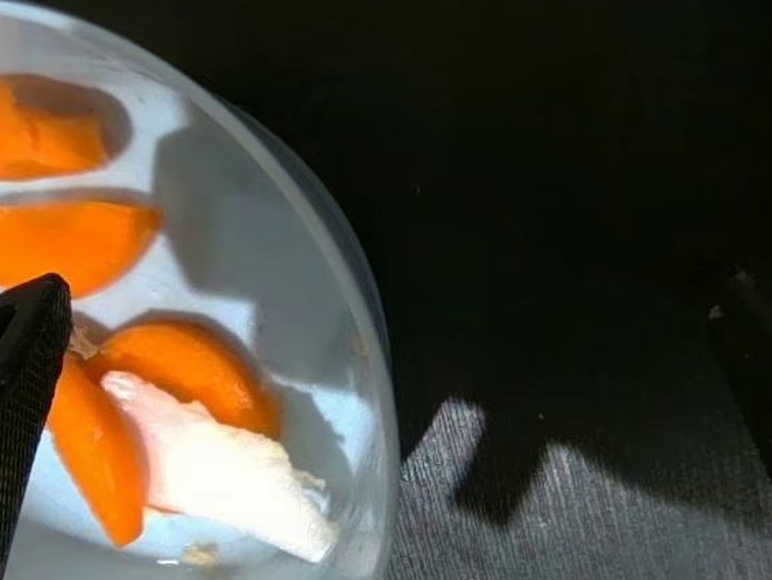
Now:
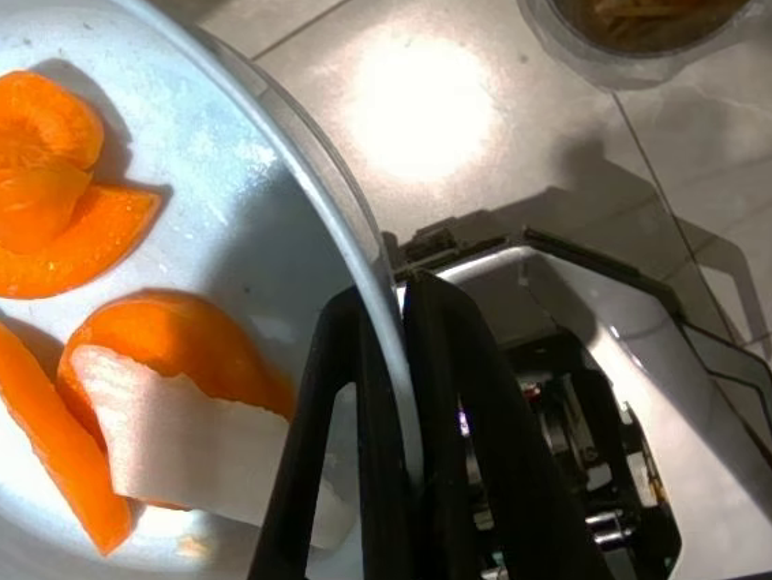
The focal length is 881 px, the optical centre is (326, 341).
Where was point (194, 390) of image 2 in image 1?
moved
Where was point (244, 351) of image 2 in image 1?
moved
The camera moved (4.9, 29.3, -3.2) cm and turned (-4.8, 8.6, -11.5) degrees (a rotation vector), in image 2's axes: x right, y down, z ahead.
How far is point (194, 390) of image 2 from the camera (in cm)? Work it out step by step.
Match in image 1: it moved, so can't triangulate
Depth ≈ 13.2 cm
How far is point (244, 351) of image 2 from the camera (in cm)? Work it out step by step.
Match in image 1: it moved, so can't triangulate
Depth ≈ 13.4 cm
